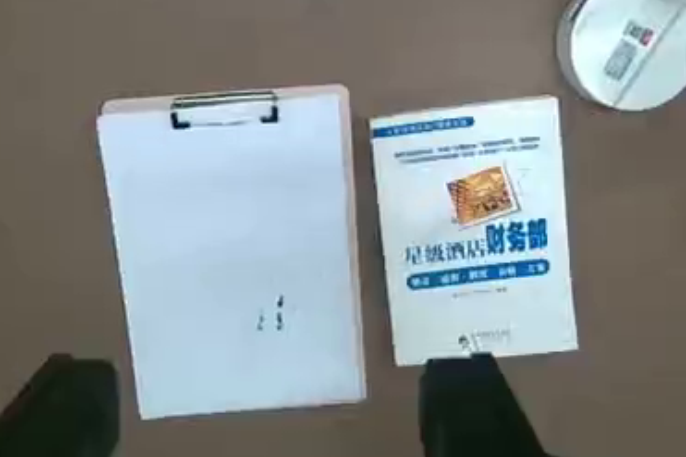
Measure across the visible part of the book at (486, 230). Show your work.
Actual size: about 16.9 cm
Opposite edges: (382, 240), (566, 223)
Apparent size = sqrt((566 - 382)^2 + (240 - 223)^2) = 185 px
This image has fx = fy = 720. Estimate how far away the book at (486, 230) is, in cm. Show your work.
Depth = focal length * actual size / apparent size = 720 * 16.9 / 185 = 65.8 cm
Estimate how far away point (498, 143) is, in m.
0.64
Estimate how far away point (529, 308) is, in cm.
66.9
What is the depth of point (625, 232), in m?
0.67
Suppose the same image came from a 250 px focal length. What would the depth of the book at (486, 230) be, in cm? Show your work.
Depth = focal length * actual size / apparent size = 250 * 16.9 / 185 = 22.8 cm
